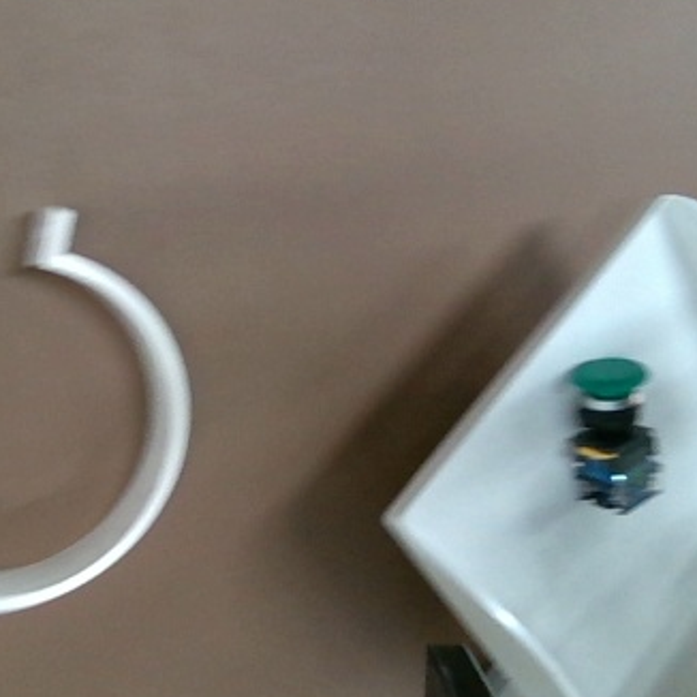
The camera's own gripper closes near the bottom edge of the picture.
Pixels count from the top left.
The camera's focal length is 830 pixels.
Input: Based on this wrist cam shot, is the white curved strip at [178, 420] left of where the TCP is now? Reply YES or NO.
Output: YES
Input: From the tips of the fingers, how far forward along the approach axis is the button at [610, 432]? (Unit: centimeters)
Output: 28.9 cm
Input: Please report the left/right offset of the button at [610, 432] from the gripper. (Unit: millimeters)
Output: 214 mm to the right
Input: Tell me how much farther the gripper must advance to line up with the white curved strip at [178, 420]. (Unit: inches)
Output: 9.3 in
